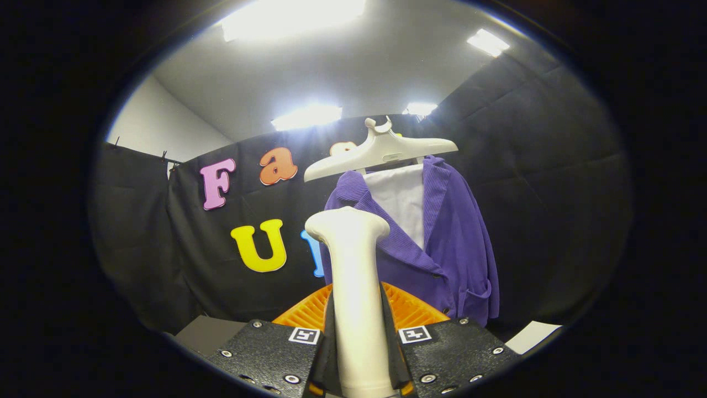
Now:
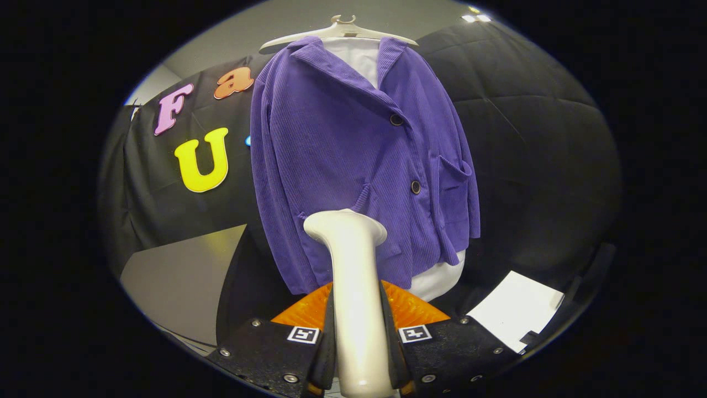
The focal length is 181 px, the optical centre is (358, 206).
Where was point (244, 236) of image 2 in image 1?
hidden
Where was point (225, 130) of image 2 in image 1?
[280, 222]
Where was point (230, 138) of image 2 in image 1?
[285, 230]
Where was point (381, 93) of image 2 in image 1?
[427, 260]
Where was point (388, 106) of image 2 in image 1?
[431, 271]
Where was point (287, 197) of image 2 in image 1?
hidden
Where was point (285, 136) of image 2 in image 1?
hidden
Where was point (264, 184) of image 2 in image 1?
hidden
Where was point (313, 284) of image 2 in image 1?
hidden
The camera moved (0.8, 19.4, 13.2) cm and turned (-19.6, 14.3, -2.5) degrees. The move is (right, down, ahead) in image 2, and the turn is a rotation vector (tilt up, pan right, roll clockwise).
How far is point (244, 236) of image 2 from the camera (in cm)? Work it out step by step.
Same point in image 1: hidden, so can't triangulate
Estimated depth ≈ 28.6 cm
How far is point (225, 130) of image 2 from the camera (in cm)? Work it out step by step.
Same point in image 1: (280, 222)
Lens distortion: too large to triangulate
Estimated depth ≈ 61.5 cm
